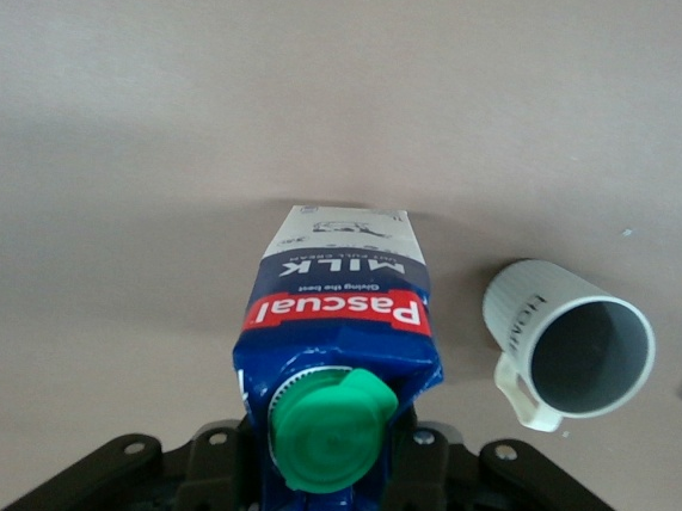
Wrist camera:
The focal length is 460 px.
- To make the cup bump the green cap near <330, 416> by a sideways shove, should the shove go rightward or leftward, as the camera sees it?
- Leftward
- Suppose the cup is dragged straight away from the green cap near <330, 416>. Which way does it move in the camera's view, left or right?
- Right
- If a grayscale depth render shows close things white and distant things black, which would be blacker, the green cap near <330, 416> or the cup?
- The cup
